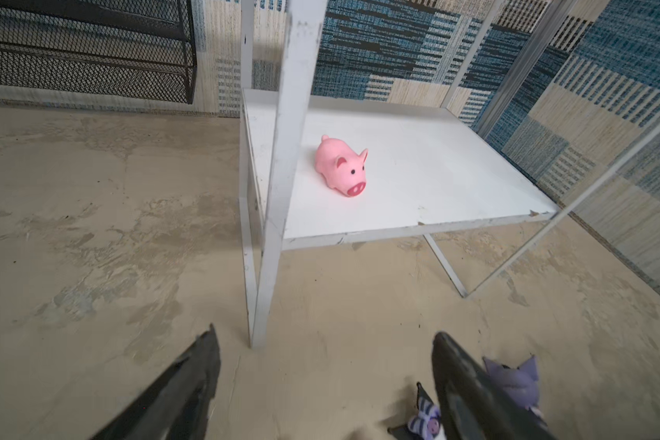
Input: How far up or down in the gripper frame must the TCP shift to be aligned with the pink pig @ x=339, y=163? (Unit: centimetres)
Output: 2.5 centimetres up
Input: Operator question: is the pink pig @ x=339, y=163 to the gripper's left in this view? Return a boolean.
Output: False
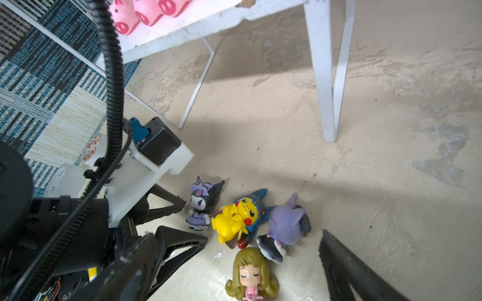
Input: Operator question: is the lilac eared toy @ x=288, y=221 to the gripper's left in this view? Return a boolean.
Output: False
